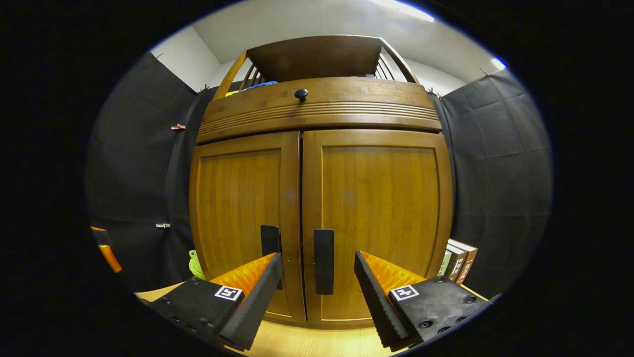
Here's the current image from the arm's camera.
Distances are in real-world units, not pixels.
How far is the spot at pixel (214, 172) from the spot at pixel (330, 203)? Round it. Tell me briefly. Approximately 10 in.
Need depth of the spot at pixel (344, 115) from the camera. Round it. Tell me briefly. Estimated at 10 in.
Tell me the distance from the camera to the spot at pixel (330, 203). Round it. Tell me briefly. Approximately 10 in.
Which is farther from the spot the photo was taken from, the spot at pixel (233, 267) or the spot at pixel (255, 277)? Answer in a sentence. I'd go with the spot at pixel (233, 267).
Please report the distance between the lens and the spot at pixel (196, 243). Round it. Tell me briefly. Roughly 11 in from the viewpoint.
